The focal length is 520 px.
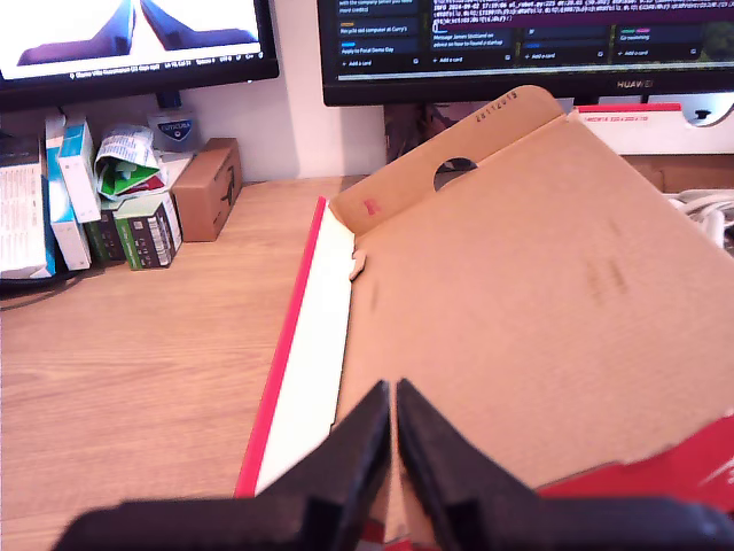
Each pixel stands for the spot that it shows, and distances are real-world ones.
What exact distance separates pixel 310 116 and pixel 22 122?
28.1cm

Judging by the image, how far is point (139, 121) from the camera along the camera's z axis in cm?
54.6

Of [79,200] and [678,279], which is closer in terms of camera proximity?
[678,279]

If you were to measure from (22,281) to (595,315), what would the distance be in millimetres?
403

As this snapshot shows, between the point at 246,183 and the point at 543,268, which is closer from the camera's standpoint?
the point at 543,268

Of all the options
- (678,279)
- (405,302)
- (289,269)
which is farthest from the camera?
(289,269)

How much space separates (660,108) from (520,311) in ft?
0.85

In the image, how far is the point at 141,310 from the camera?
38.9 cm

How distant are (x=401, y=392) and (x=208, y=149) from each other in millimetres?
487

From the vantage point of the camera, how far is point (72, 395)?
31.4 cm

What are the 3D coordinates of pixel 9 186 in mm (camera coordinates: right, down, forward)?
(-292, -79, 411)

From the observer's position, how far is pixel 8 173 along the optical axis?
1.366 ft

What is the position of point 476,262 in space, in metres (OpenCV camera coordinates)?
(0.058, -0.014, 0.309)

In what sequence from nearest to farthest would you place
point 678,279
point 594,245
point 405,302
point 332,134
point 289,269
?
point 678,279 < point 594,245 < point 405,302 < point 289,269 < point 332,134

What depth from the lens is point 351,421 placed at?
10.6 cm

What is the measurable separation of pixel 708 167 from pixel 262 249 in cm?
38.0

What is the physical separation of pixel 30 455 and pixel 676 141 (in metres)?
0.49

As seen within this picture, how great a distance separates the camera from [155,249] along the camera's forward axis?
431mm

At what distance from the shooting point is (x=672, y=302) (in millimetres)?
208

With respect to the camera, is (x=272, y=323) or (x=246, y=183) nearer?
(x=272, y=323)

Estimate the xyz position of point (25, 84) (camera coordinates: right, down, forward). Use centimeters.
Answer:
(-29.5, -16.8, 43.2)

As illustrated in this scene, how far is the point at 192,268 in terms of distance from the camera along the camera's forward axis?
0.44 meters

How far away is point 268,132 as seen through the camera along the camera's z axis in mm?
583
